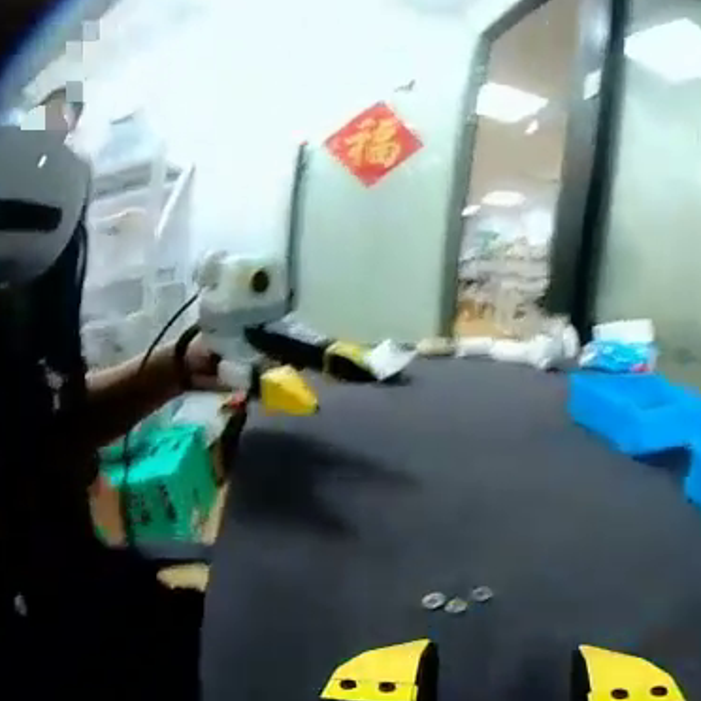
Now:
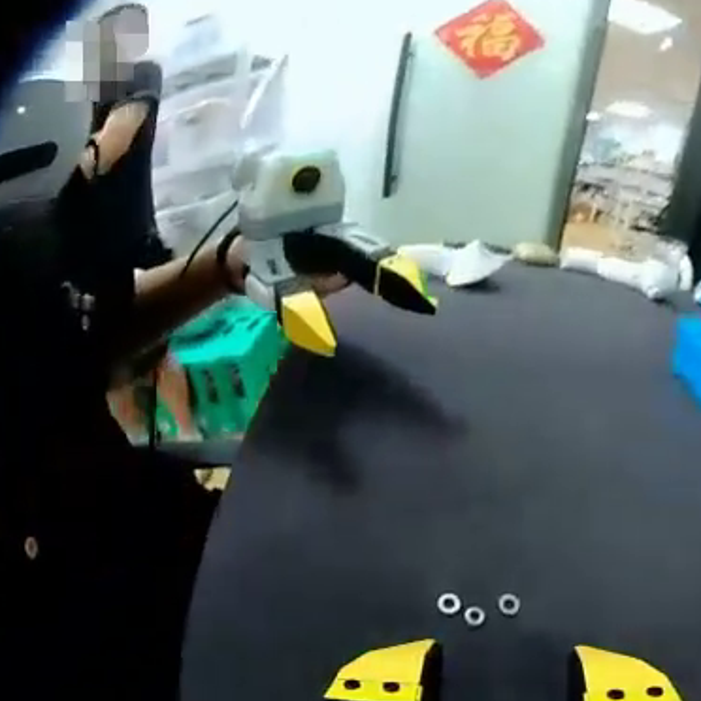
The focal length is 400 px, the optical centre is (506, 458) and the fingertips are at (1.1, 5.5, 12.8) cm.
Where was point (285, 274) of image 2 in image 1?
[255, 356]
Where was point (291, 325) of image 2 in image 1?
[272, 395]
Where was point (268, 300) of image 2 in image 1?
[244, 378]
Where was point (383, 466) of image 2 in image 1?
[354, 517]
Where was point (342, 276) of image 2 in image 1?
[292, 364]
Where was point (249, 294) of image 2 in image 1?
[220, 378]
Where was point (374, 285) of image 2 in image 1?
[323, 368]
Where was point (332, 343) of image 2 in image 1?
[314, 406]
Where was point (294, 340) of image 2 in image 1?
[279, 408]
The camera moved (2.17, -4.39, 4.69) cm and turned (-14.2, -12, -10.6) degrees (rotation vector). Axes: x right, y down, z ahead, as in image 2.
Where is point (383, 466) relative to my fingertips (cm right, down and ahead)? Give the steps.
Same point in image 1: (354, 517)
Lens distortion: small
Corrected for the turn = (354, 517) rotated by (14.2, 12, 10.6) degrees = (445, 397)
Parallax in y = 397 - 466 = -69 px
Pixels from centre = 397 - 458 = -61 px
Depth = (focal length * move down - pixels from centre * move ahead) / parallax = (400 * (-4.39) - (-61) * 4.69) / (-69) = (-1756 - (-286.09)) / (-69) = -1469.91 / (-69) = 21.3 cm
Right of the camera: about -6.8 cm
Down from the camera: about 0.4 cm
From the fingertips = (right, down, depth) - fingertips = (-6.8, 0.4, 21.3) - (1.1, 5.5, 12.8) = (-7.9, -5.1, 8.5) cm
Between the fingers? no
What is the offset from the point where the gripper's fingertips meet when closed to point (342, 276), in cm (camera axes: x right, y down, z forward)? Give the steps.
Same point in image 1: (292, 364)
Lens distortion: too large to triangulate
Depth: about 25.8 cm
Right of the camera: about -12.3 cm
Down from the camera: about -13.7 cm
From the fingertips = (right, down, depth) - fingertips = (-12.3, -13.7, 25.8) - (1.1, 5.5, 12.8) = (-13.4, -19.2, 13.0) cm
Between the fingers? no
